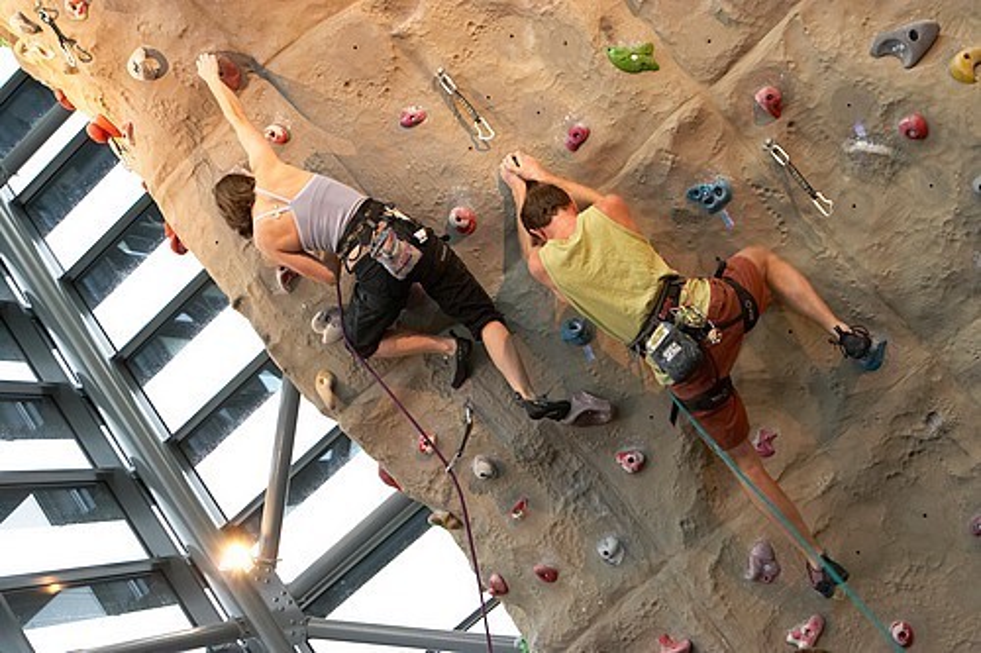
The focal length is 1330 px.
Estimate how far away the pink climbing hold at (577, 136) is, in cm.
450.6
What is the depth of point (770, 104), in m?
4.285
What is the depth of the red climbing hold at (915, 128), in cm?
410.5
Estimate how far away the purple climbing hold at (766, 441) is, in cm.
447.7
